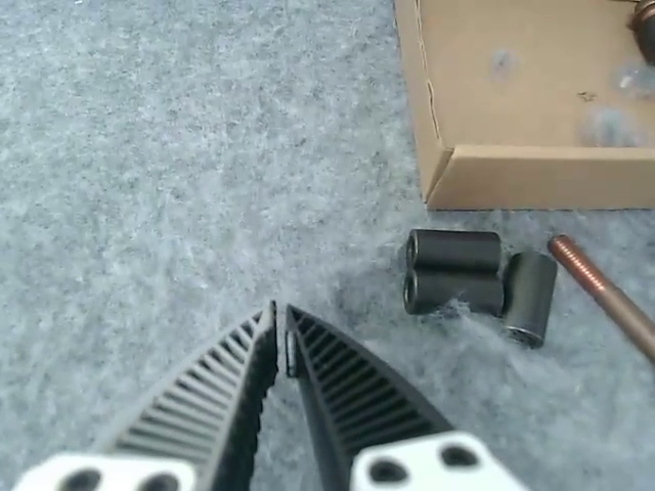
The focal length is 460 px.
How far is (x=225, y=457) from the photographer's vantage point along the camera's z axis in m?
0.079

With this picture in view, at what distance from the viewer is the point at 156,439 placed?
8.2 centimetres

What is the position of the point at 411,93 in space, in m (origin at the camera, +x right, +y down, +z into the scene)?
(0.039, -0.072, 0.212)

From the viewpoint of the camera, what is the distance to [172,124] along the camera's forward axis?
0.211 meters

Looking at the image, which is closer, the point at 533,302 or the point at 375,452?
the point at 375,452

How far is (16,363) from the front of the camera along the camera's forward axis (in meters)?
0.172

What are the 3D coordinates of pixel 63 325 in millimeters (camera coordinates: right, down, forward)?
(-101, 29, 177)

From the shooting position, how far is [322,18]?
0.776 feet

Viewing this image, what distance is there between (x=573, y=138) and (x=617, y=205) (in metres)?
0.038

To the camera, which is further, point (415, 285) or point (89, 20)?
point (89, 20)

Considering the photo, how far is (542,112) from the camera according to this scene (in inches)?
8.74

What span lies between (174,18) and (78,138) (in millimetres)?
80

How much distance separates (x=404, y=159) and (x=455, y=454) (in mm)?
149

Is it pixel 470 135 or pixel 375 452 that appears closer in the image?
pixel 375 452

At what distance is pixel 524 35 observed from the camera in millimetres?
241

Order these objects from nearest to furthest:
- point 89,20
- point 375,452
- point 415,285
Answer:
point 375,452 < point 415,285 < point 89,20

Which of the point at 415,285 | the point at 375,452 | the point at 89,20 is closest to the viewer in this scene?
the point at 375,452

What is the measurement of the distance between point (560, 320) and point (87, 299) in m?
0.184

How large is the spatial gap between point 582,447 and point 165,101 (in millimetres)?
222

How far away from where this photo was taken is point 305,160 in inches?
8.03

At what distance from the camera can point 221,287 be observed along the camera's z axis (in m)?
0.182

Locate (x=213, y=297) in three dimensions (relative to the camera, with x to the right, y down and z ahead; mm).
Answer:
(-44, 18, 180)

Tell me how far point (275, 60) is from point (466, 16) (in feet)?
0.346
